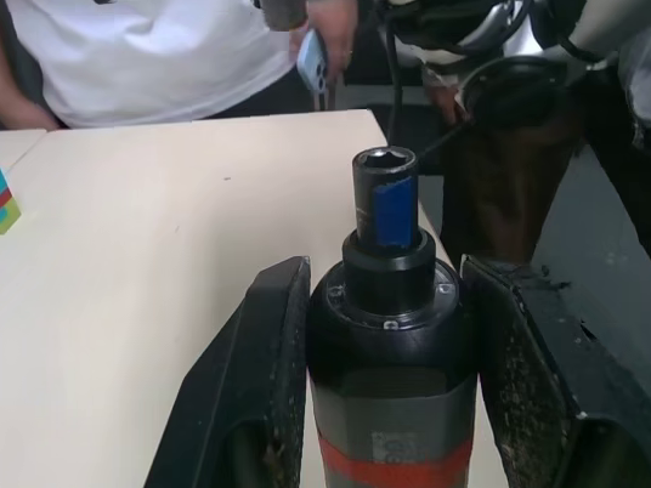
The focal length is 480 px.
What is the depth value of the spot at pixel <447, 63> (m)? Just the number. 0.310
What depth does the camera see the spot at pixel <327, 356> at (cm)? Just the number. 8.5
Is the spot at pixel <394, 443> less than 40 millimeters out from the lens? Nope.
